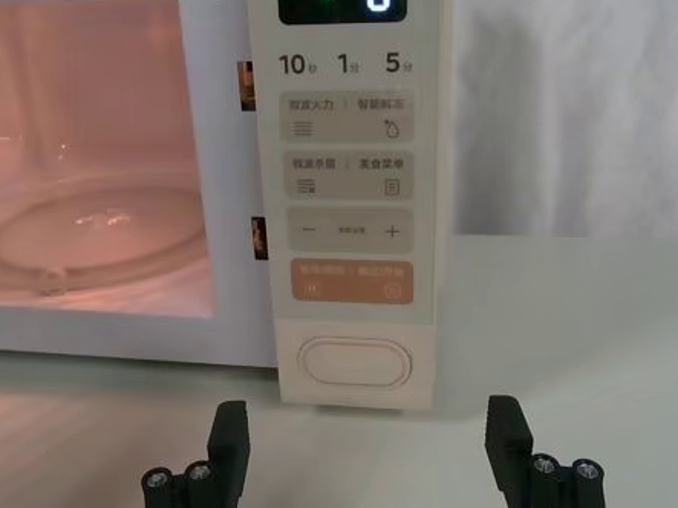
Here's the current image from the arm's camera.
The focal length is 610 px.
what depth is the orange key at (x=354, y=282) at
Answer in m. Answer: 0.293 meters.
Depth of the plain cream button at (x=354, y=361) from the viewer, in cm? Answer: 31.2 centimeters.
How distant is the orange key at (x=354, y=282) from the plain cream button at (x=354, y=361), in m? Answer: 0.046 meters.
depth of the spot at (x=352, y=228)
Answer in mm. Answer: 281 millimeters.
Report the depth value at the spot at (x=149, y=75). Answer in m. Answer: 0.573 meters.
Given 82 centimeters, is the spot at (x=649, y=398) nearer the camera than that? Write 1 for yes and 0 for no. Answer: 1
